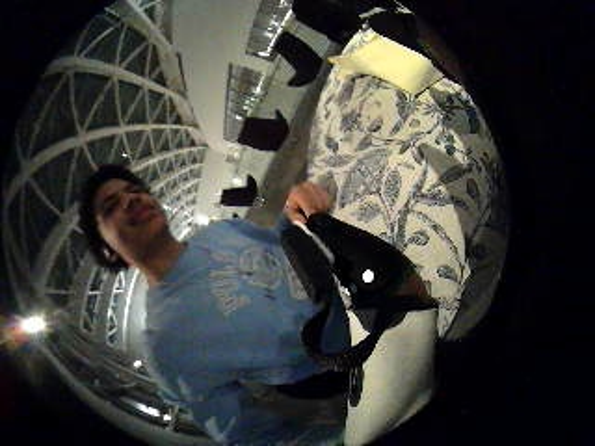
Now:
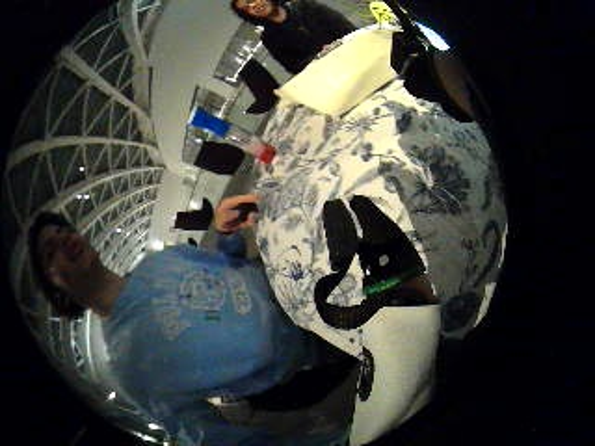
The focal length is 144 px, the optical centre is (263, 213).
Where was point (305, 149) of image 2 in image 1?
[378, 126]
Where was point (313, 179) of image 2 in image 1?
[392, 163]
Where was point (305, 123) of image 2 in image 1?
[373, 96]
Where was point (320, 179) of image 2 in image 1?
[401, 164]
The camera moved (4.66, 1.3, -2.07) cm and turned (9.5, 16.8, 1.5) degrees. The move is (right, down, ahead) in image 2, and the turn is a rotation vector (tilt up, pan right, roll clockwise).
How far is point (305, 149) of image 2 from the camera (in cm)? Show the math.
Match in image 1: (378, 126)
Lens distortion: too large to triangulate
Estimated depth ≈ 28.1 cm
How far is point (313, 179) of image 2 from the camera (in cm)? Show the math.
Match in image 1: (392, 163)
Lens distortion: too large to triangulate
Estimated depth ≈ 23.5 cm
